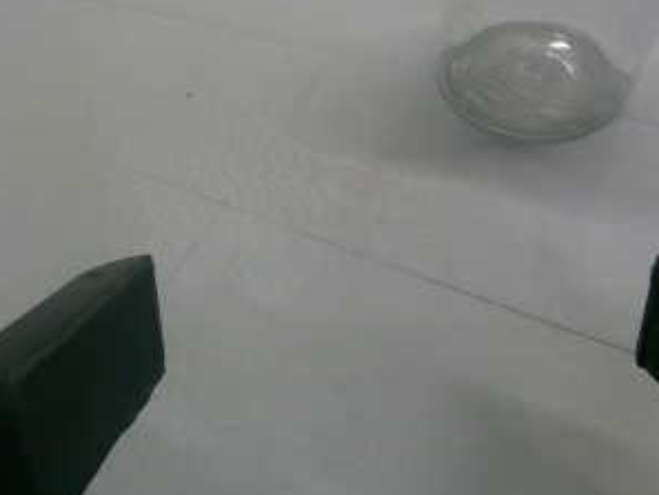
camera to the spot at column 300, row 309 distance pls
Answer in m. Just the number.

0.16

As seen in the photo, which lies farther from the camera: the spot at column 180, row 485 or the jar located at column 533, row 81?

jar located at column 533, row 81

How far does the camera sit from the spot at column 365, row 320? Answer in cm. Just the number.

15

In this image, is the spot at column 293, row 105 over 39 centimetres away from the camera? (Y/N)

N

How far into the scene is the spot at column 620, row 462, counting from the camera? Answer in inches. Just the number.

5

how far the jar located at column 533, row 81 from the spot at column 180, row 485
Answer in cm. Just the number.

19

